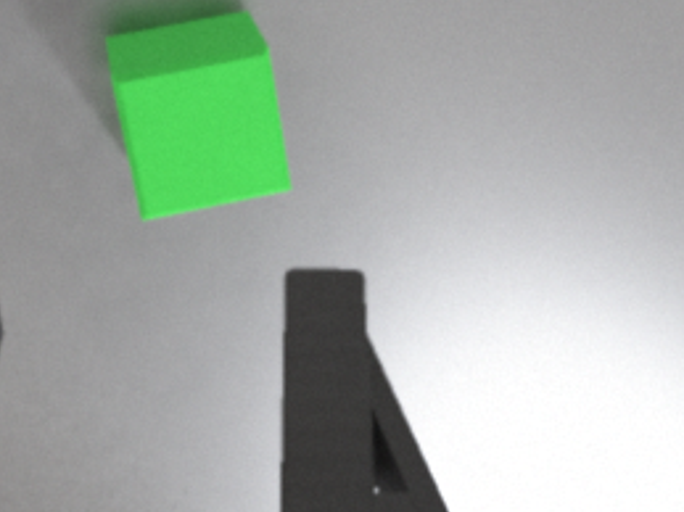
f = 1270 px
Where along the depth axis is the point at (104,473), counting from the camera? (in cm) 28.6 cm or so.
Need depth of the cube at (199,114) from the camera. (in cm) Depth: 22.5 cm.
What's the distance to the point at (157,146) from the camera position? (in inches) It's 8.9 in away.
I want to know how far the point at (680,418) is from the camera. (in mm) I'd estimate 312 mm.
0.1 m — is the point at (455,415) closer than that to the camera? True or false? False.
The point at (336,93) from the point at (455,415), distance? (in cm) Just about 8.4 cm.
